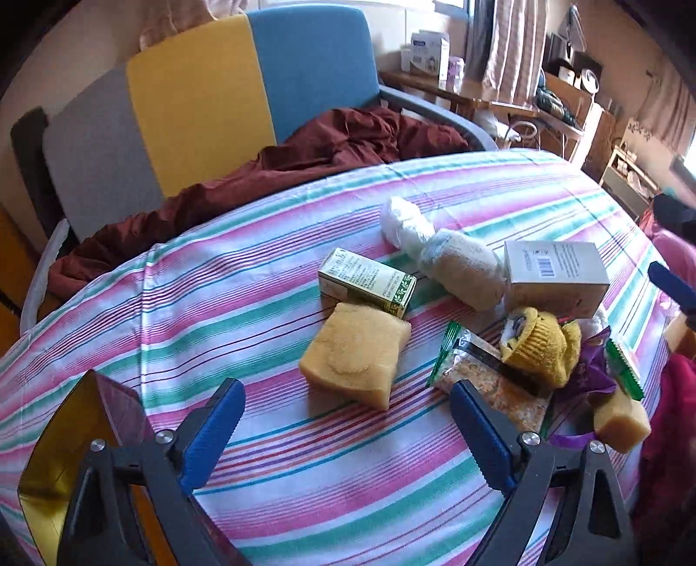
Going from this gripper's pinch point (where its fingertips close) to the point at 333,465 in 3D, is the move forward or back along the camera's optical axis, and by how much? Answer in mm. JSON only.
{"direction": "forward", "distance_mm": 24}

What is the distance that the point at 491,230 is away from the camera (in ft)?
0.910

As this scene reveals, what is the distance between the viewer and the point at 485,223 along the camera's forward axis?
0.932ft

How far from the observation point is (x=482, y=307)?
8.00 inches

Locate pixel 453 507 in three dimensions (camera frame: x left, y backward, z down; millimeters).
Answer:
(-72, -131, 137)

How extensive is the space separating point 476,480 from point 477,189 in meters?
0.356

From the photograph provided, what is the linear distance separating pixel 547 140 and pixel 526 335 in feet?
6.538

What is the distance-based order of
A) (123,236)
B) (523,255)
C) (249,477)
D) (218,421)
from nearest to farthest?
(218,421) < (249,477) < (523,255) < (123,236)

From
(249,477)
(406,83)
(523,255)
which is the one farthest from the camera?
(406,83)

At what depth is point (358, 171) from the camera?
0.345m

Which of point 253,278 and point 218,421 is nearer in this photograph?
point 218,421

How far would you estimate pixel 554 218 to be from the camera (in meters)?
0.298

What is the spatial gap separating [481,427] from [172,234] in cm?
37.5

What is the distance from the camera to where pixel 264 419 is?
17.2 centimetres

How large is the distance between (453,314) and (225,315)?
0.199m

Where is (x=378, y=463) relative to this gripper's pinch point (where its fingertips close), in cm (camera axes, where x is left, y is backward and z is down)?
(-2.2, -2.4, 7.1)

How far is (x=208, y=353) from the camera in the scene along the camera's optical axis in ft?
0.654

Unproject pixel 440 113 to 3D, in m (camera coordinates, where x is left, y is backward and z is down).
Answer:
(-0.254, -0.548, -0.509)

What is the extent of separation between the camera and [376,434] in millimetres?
166

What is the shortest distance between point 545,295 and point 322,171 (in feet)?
1.031

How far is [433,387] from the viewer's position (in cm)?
18.4

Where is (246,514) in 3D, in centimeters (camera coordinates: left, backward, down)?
(6.8, -13.1, 14.4)

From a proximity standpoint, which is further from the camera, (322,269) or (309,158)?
(309,158)

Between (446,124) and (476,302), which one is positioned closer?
(476,302)

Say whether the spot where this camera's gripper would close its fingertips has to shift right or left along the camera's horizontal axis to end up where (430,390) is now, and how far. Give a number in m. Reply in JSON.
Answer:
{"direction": "right", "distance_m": 0.062}

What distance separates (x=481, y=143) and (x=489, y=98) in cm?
47.3

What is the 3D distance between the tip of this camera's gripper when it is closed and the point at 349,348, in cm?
3.9
